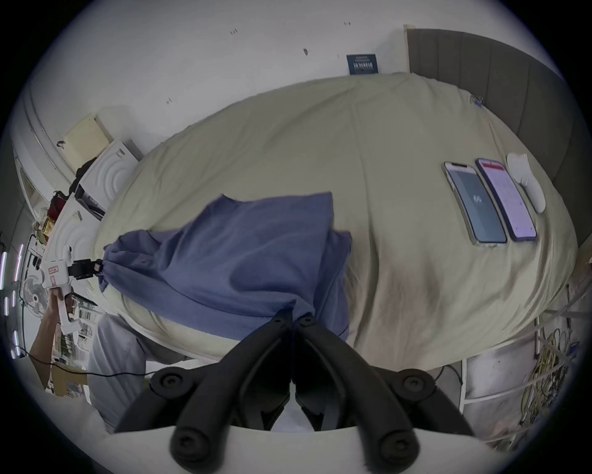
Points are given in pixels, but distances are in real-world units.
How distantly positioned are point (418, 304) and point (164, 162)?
87.8cm

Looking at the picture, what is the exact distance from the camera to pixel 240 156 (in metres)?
0.338

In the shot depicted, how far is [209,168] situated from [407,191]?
1.299 ft

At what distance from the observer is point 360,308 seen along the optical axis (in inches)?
5.75

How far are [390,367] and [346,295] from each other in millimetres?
82

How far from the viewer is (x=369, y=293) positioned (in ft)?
0.491

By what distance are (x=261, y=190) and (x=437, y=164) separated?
28.3cm

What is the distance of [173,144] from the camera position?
0.689 meters

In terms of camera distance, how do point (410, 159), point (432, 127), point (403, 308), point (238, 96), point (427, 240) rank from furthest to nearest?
1. point (238, 96)
2. point (432, 127)
3. point (410, 159)
4. point (427, 240)
5. point (403, 308)

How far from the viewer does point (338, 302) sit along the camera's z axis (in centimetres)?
14.3

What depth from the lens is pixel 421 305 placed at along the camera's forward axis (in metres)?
0.129

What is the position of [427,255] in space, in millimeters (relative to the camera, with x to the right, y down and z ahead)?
(136, 18, 148)

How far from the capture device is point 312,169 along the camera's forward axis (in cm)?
25.5

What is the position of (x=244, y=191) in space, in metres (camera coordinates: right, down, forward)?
(-0.084, -0.075, 0.271)

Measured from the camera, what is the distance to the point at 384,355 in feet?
0.390

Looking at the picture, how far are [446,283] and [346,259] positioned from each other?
0.109 meters

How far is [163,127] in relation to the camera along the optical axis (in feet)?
3.112

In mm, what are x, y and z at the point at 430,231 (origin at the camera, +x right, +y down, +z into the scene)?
(150, -6, 158)

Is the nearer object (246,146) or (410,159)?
(410,159)

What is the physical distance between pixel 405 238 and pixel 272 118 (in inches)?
17.86

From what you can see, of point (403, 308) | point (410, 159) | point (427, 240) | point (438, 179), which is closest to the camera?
point (403, 308)

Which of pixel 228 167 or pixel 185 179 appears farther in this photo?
pixel 185 179
